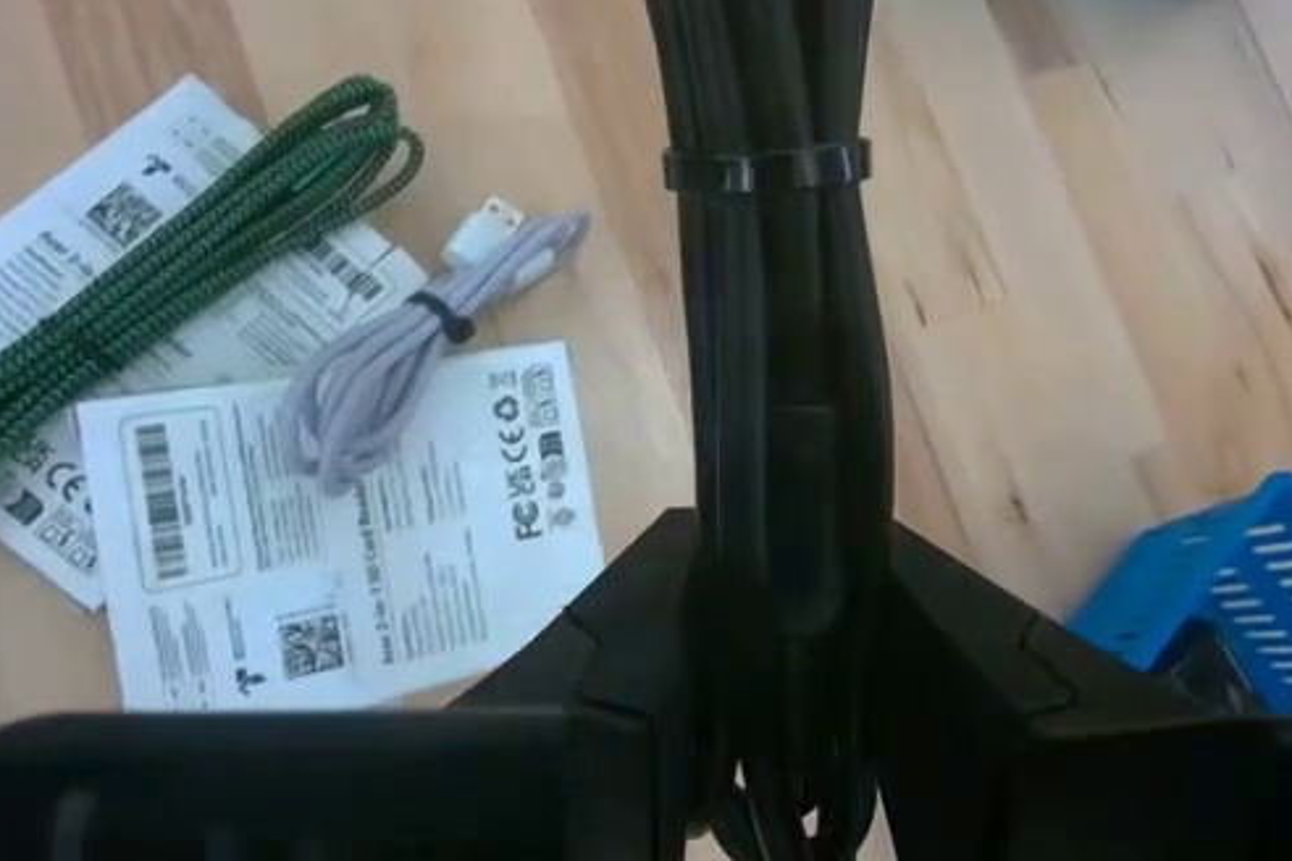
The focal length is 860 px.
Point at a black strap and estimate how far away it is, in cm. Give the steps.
Position in the image: (820, 166)
Opposite edges: (665, 174), (869, 163)
Size in pixels = √((869 - 665)² + (174 - 163)²) = 204 px
Actual size ≈ 1.8 cm
Distance = focal length × actual size / size in pixels = 860 × 1.8 / 204 = 7.6 cm
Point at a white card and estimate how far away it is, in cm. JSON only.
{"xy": [305, 599], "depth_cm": 20.2}
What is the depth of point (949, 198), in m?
0.31
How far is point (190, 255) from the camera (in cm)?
20.6
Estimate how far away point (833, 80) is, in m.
0.07
